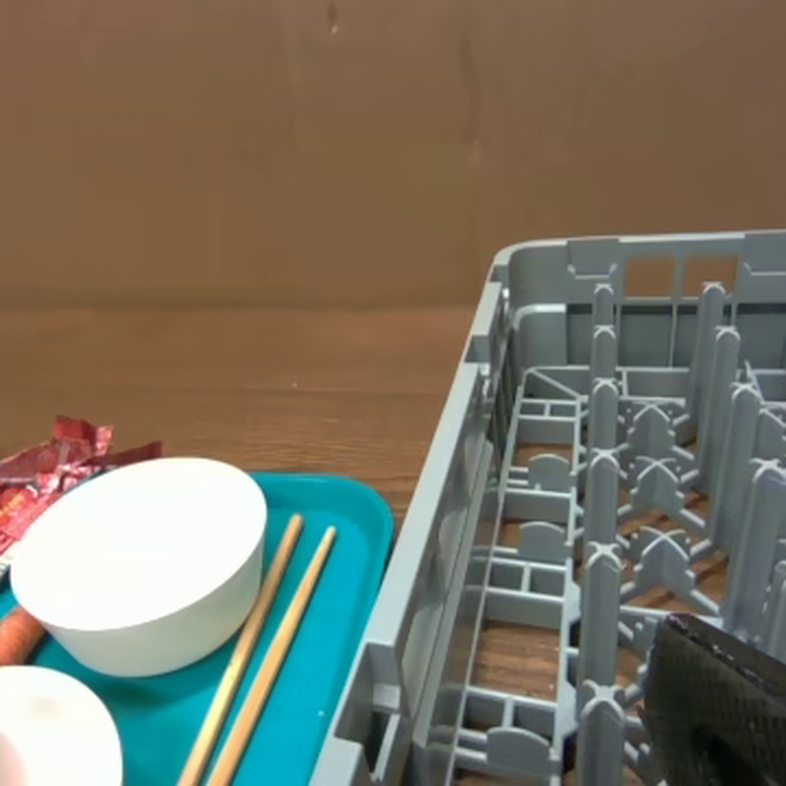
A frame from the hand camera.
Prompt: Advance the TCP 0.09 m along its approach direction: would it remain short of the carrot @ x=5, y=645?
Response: yes

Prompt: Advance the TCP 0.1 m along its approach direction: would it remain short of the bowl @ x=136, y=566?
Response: yes

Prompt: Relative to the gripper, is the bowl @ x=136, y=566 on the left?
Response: yes

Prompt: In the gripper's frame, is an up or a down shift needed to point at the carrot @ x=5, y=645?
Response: down

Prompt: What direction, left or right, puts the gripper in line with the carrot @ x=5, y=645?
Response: left

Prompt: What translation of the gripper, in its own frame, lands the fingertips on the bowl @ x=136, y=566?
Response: left: 0.080 m; down: 0.138 m; forward: 0.191 m

